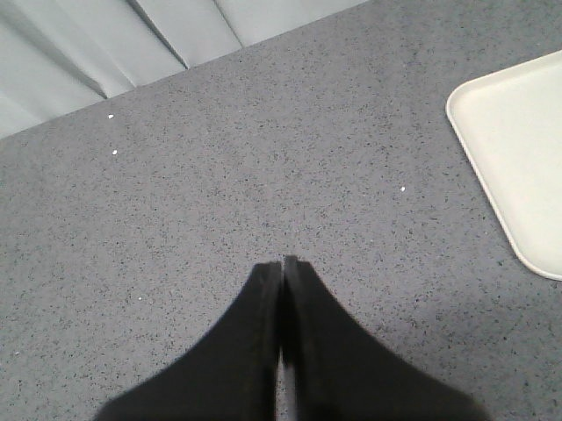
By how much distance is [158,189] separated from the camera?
1.769 feet

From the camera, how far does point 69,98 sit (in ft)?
2.191

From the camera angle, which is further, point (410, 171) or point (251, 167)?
point (251, 167)

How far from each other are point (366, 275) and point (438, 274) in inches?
2.42

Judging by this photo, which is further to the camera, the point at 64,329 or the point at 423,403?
the point at 64,329

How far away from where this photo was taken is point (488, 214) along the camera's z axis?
15.13 inches

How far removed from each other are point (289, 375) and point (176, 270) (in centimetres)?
38.9

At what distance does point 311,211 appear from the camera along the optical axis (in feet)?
1.472

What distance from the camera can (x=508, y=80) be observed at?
0.444 m

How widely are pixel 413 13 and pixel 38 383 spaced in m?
0.606

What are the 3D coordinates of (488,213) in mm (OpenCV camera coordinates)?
(184, 20, 385)

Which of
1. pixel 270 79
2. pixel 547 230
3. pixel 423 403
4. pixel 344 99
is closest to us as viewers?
pixel 423 403

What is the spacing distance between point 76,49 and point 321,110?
35.5 centimetres

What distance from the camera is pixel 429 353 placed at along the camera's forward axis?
1.129 ft

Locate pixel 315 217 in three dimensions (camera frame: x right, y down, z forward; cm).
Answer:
(3.5, 2.8, 44.2)

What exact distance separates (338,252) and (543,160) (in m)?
0.202

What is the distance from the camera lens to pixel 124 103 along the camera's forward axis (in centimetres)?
65.5

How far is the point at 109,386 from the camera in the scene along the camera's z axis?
42.4 centimetres

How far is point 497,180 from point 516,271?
87mm

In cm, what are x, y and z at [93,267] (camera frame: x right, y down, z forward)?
(-22.1, 9.0, 51.0)

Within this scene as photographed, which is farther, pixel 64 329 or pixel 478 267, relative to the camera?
pixel 64 329

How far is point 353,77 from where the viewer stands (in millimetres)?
526

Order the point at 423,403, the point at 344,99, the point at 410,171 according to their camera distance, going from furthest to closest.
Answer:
the point at 344,99 > the point at 410,171 > the point at 423,403
